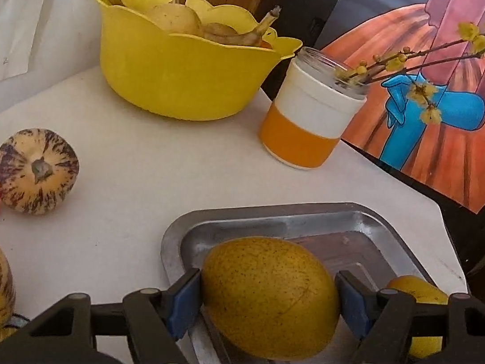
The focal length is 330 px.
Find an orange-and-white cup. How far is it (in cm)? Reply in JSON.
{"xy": [307, 119], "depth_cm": 29.8}
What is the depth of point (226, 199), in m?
0.25
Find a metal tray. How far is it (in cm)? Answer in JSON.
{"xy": [346, 236], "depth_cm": 27.3}
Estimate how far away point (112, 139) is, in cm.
24.3
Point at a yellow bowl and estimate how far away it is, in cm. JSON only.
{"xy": [185, 77], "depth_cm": 24.8}
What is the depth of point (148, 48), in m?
0.22
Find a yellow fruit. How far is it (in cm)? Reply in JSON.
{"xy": [270, 296], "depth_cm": 12.5}
